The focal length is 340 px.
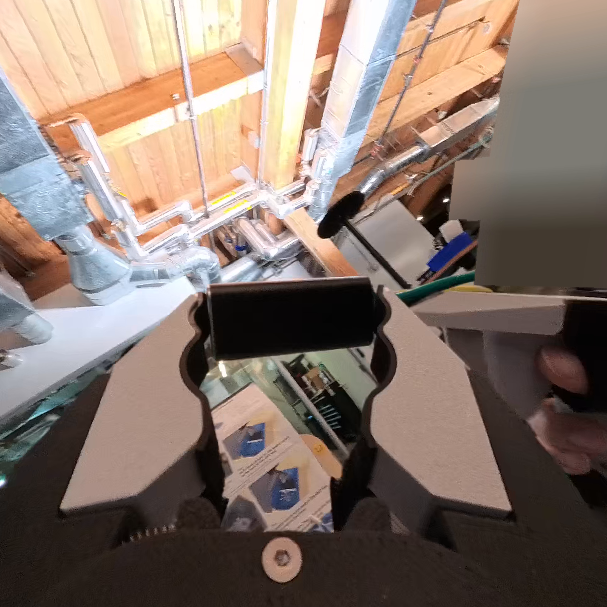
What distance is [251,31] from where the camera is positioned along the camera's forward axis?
2.56m

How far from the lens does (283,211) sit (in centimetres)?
333.9

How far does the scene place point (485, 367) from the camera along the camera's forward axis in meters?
0.19

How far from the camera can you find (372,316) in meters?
0.13

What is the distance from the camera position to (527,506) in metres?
0.06

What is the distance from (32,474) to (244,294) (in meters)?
0.08

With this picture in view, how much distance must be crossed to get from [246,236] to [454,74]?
153.64 inches

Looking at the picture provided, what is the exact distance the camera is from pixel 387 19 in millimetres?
2241

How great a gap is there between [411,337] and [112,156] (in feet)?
10.55

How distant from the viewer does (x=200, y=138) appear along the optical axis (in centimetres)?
315.3

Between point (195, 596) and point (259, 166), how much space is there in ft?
11.99

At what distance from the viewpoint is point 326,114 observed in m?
3.02

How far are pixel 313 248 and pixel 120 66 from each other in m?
2.07

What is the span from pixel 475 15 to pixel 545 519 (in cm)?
604.9

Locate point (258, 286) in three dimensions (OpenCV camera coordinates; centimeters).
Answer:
(-1.7, -0.6, 12.5)

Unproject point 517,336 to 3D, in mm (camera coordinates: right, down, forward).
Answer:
(97, 16, 160)

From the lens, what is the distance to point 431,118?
16.967ft

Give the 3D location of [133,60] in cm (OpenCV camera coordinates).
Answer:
(-111.6, -157.4, 228.4)
